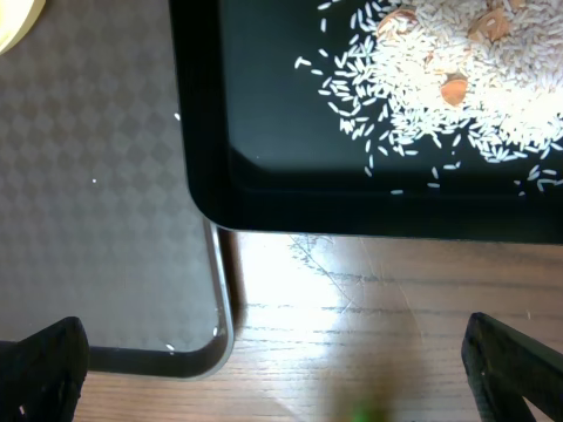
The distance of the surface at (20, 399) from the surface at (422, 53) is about 20 cm.
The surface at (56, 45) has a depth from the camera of 22 cm.
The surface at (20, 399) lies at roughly 7 cm from the camera.
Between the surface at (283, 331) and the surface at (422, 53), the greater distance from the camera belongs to the surface at (283, 331).
